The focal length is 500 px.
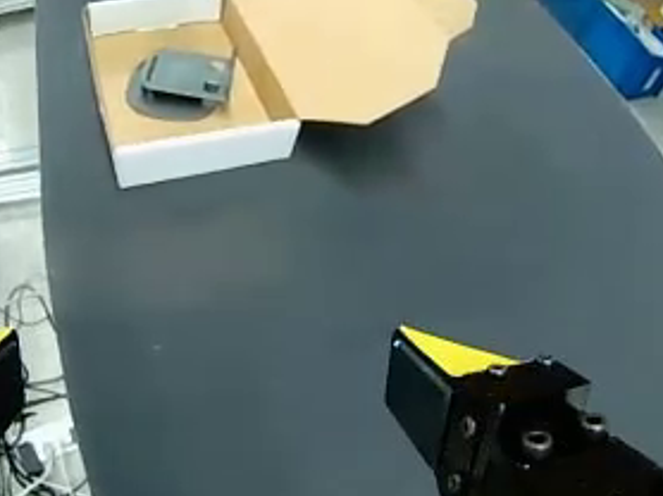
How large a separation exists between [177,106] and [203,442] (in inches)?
10.81

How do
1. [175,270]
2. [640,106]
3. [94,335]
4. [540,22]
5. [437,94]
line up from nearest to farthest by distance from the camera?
[94,335], [175,270], [437,94], [540,22], [640,106]

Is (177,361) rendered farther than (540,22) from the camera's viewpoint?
No

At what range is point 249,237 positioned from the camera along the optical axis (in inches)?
14.09

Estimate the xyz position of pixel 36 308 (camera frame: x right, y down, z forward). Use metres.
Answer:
(-0.637, 0.156, 0.972)

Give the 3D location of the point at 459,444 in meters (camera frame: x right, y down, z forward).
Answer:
(0.025, 0.036, 0.086)

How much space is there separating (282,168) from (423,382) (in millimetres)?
314

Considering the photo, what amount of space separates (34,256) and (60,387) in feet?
1.080

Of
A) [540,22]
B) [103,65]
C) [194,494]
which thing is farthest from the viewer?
[540,22]

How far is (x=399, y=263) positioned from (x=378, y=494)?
16.9cm

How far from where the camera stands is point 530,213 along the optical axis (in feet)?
1.448

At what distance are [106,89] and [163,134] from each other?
7.7 centimetres

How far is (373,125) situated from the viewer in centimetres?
44.7

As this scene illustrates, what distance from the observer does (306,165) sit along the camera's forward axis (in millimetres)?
403

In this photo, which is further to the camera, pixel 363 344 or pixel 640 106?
pixel 640 106

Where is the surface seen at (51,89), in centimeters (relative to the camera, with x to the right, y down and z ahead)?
(-24.5, -13.7, 37.7)

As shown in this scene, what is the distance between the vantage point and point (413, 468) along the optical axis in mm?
304

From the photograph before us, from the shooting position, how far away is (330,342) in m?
0.334

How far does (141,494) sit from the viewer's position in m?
0.254

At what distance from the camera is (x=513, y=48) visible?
1.922 feet

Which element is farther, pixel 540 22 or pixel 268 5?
pixel 540 22

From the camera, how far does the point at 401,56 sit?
372 millimetres

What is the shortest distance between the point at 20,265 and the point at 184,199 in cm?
88.0
